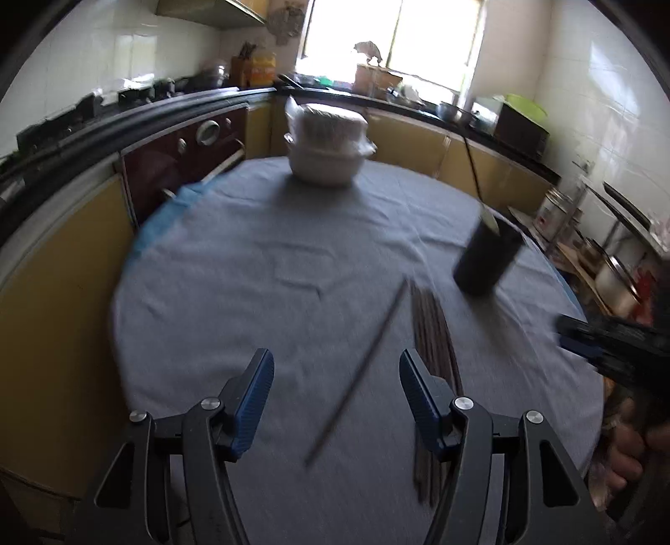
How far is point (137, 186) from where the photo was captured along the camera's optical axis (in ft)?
0.952

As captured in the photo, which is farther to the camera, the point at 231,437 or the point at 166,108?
the point at 166,108

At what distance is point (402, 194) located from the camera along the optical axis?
0.544 metres

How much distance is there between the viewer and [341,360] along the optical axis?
0.231 m

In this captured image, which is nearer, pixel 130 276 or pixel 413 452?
pixel 413 452

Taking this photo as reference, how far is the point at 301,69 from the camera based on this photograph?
1.222 meters

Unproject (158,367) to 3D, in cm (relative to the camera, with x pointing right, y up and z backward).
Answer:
(-15.9, -7.3, -18.5)

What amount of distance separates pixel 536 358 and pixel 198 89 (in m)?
1.591

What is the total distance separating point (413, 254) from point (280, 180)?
306 mm

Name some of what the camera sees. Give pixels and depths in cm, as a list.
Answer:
- cloth-covered counter [235,268]: 28.9 cm
- single chopstick [359,369]: 22.7 cm

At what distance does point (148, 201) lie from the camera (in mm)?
332

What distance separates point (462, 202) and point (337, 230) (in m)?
0.436

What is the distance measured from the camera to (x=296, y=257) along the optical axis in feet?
1.054

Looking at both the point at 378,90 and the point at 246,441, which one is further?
the point at 378,90

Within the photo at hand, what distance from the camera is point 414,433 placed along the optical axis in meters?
0.189

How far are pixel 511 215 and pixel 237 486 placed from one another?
157.1 centimetres

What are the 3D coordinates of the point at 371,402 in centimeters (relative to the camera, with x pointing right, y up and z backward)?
(3.2, -10.0, -20.6)

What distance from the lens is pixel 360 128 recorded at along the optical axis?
0.423 m
